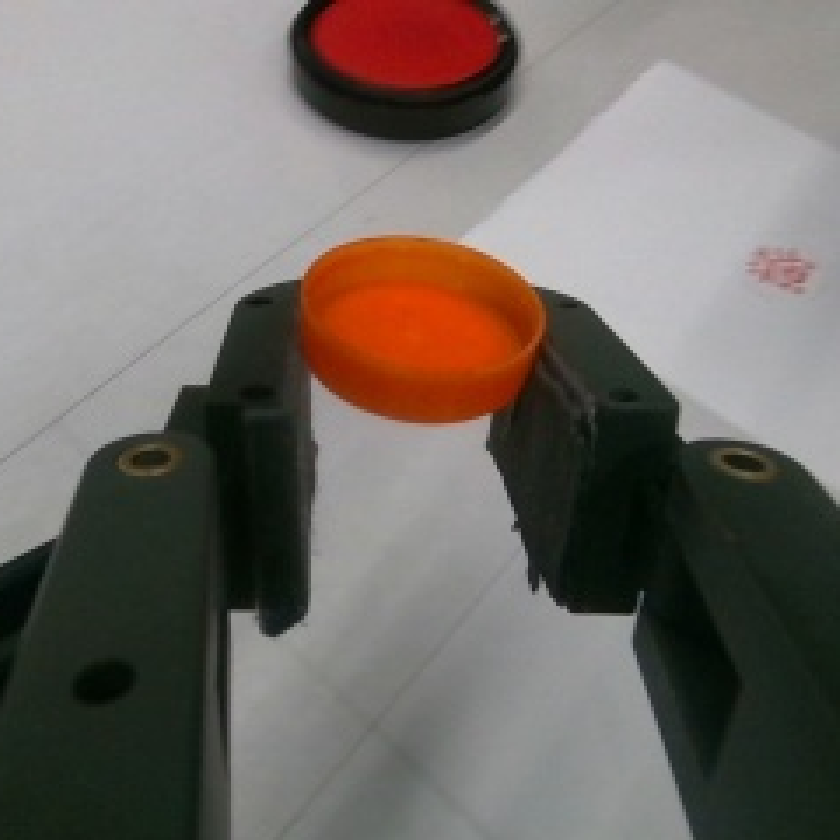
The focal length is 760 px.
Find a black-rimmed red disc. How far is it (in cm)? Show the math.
Pixel: (407, 61)
Edge pixels: (299, 70), (512, 70)
Size in pixels = 512 - 299 = 213 px
True size ≈ 6.1 cm
Depth = focal length * true size / size in pixels = 760 * 6.1 / 213 = 21.8 cm
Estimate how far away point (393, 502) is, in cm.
15.5
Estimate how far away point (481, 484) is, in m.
0.16
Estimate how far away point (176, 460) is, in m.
0.07
